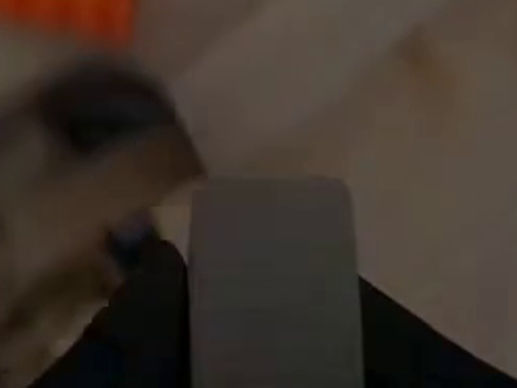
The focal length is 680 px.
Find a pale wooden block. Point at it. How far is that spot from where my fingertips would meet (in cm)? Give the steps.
Where the fingertips would meet: pixel (242, 272), depth ≈ 11.0 cm
Pale wooden block: pixel (278, 309), depth ≈ 7.2 cm
Forward = object depth - fingertip depth = 7.2 - 11.0 = -3.8 cm
Right of the fingertips ≈ 0.0 cm
Down from the fingertips ≈ -0.2 cm
Distance = √(forward² + right² + down²) = √((-3.8)² + 0.0² + (-0.2)²) = 3.8 cm
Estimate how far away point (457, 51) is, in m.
0.277
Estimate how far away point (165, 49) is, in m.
0.282
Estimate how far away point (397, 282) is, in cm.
28.9
